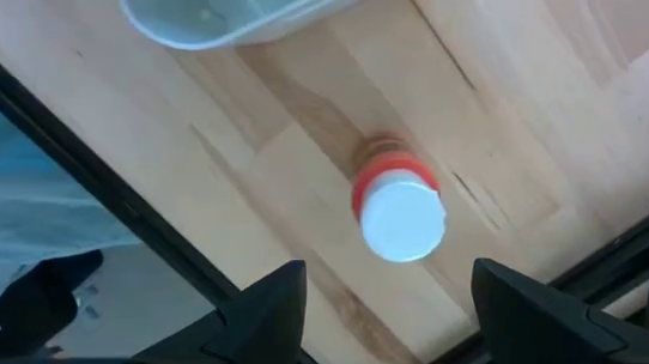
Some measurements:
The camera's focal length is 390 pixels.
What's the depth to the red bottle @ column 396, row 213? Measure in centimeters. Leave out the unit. 12.1
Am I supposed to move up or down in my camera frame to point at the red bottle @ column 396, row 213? up
